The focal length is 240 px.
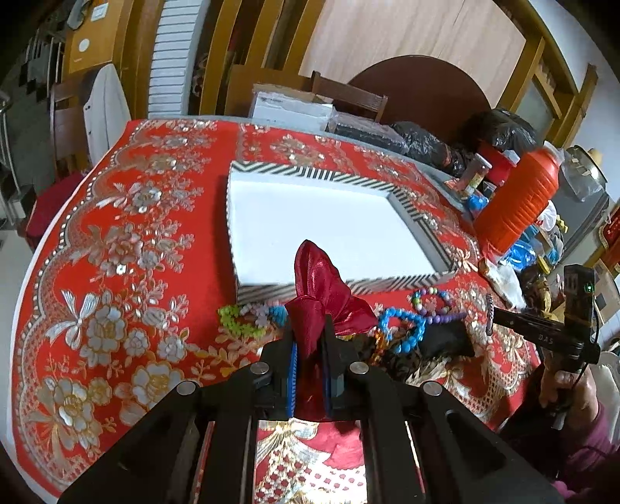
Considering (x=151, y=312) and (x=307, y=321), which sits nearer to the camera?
(x=307, y=321)

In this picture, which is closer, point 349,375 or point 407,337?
point 349,375

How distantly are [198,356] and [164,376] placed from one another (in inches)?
1.53

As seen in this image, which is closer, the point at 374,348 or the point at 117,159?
the point at 374,348

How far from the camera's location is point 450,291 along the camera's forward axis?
0.35 meters

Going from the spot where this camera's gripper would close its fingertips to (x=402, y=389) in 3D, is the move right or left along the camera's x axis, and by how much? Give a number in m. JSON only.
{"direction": "right", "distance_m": 0.032}

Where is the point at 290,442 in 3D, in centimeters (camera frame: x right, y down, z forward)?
(-1.6, 15.2, 15.6)

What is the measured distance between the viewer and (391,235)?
38.7 cm

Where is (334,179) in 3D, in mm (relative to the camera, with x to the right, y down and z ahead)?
(42, -144, 408)

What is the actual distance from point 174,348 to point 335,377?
171 mm

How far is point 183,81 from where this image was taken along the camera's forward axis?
0.73 meters

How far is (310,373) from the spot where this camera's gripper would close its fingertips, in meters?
0.04

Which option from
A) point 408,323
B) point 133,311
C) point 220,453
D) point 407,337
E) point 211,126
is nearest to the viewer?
point 220,453

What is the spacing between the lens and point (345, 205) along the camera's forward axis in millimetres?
399

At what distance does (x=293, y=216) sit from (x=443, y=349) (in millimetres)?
265

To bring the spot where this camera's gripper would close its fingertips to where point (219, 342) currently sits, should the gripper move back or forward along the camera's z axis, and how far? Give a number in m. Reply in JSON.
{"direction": "forward", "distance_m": 0.067}

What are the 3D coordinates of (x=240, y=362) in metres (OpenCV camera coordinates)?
(-0.062, 0.090, 0.192)

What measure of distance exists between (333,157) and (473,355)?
1.654 feet

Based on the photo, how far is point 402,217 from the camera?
439 mm

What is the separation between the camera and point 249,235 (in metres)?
0.29

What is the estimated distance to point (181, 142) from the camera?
0.41 meters

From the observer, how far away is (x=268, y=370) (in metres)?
0.08

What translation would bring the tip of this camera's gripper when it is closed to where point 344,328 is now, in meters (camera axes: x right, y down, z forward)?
(0.020, 0.004, 0.000)

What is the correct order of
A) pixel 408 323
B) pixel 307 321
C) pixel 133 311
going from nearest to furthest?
pixel 307 321 < pixel 133 311 < pixel 408 323

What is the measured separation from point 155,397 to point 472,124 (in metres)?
1.81

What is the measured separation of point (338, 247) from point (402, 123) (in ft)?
2.94

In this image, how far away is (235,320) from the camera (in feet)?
0.69
